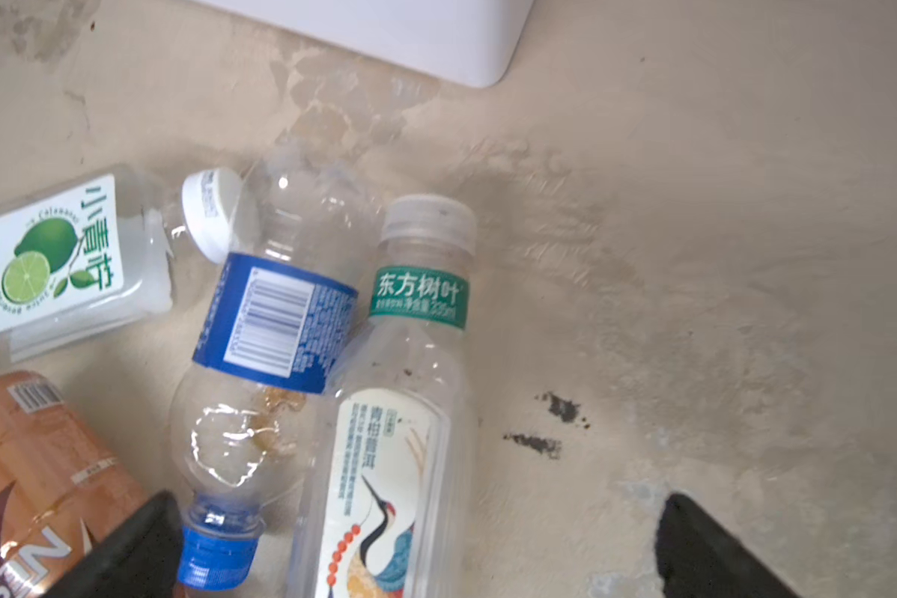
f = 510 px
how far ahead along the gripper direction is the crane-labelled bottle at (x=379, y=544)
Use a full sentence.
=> Moving straight along its axis, the tool tip reaches the level of the crane-labelled bottle at (x=379, y=544) after 4.1 cm.
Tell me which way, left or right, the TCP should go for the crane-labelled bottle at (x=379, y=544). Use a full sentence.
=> To bring the tool in line with the crane-labelled bottle at (x=379, y=544), nudge it left.
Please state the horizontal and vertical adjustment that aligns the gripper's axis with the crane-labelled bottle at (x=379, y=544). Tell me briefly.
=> Move 1.2 cm left and 6.2 cm down.
